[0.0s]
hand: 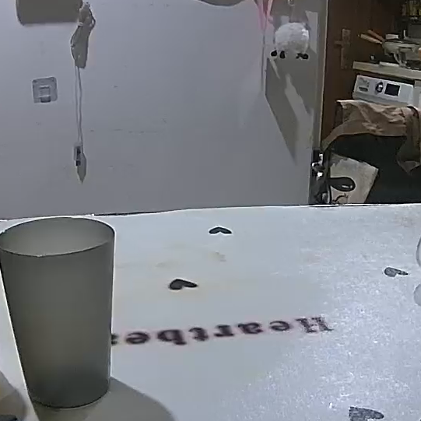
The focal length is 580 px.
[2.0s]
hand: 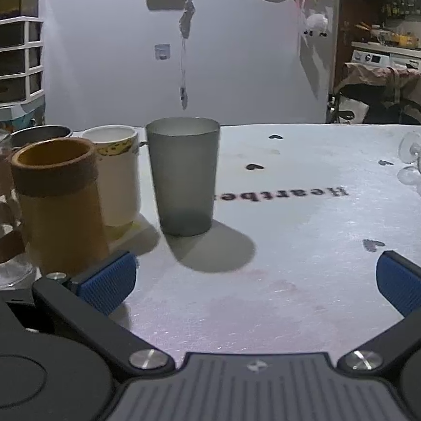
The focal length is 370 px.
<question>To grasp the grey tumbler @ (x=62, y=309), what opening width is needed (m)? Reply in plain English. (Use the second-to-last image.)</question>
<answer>roughly 0.067 m</answer>
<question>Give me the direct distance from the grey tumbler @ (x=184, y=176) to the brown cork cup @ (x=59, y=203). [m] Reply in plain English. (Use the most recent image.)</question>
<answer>0.136 m or so.</answer>
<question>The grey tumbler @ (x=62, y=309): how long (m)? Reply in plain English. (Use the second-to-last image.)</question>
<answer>0.128 m, roughly.</answer>
